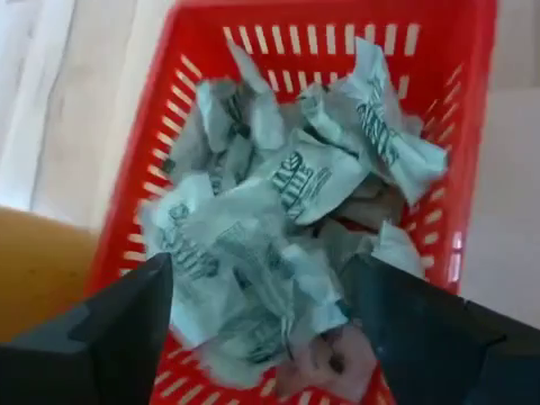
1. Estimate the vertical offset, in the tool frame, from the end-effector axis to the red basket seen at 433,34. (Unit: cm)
Shift 6.8 centimetres up.
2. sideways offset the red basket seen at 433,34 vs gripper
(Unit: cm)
About 5.8 centimetres right, I think.
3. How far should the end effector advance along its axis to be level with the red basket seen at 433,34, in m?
0.037 metres.
